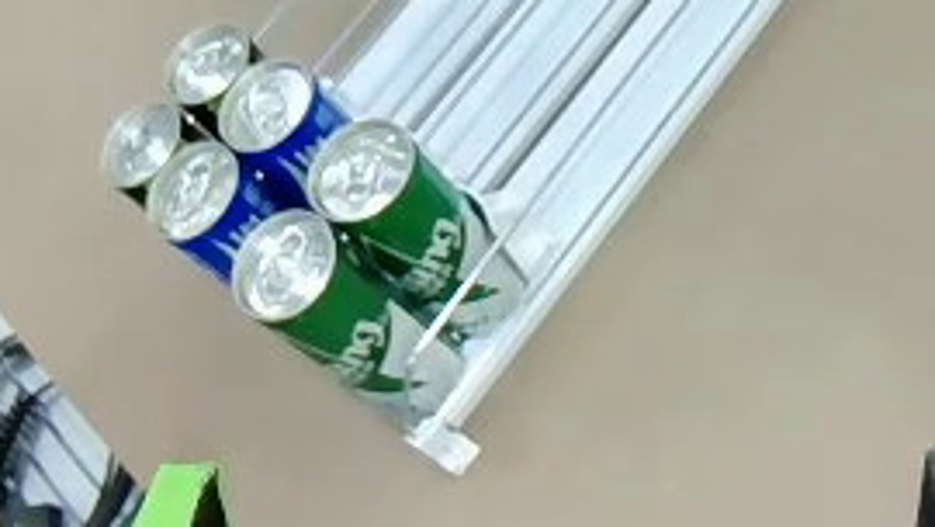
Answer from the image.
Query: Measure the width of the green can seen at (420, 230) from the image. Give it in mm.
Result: 51
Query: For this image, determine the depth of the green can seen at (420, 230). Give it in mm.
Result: 547
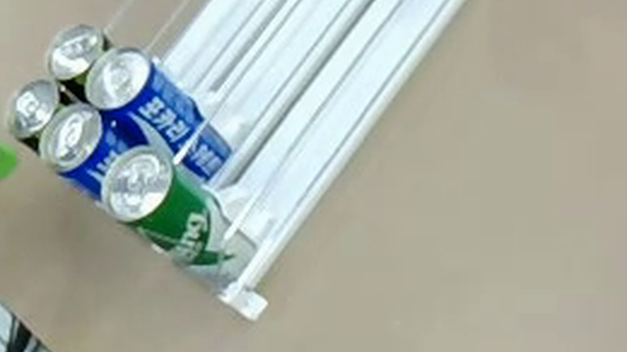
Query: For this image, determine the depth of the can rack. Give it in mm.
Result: 719
